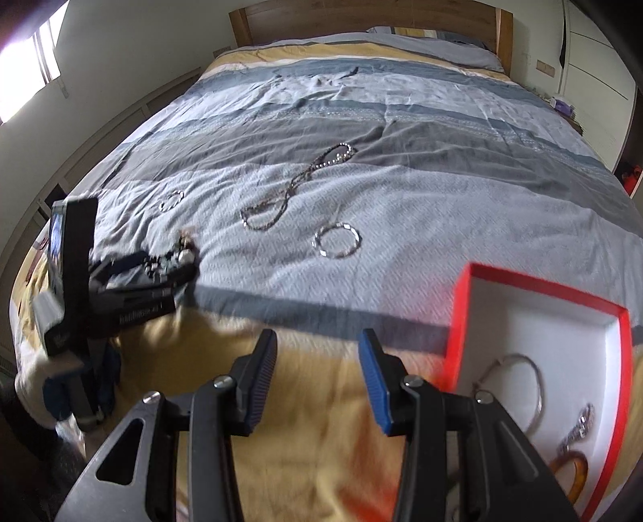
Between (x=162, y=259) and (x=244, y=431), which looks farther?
(x=162, y=259)

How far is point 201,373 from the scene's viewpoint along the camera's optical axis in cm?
15.7

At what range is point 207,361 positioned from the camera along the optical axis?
161mm

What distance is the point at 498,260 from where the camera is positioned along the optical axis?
17.4 cm

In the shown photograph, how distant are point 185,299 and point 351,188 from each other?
196 mm

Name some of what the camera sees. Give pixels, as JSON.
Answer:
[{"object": "red-edged box", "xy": [543, 333]}]

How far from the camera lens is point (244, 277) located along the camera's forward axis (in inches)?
7.91

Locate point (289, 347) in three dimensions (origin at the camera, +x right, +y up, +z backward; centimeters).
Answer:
(-1.9, -5.3, -16.4)

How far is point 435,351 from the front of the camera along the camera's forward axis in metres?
0.148

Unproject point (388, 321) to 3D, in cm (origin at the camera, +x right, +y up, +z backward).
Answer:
(4.9, -3.6, -16.5)

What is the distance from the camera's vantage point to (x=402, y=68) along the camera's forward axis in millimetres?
603

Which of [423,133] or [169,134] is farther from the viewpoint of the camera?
[169,134]

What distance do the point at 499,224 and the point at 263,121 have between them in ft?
1.356

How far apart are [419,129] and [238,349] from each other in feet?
1.236

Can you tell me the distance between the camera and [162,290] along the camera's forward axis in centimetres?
17.0

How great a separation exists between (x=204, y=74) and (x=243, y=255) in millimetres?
1424

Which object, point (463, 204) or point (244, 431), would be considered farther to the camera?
point (463, 204)

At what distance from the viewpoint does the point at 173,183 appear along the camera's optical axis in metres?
0.316
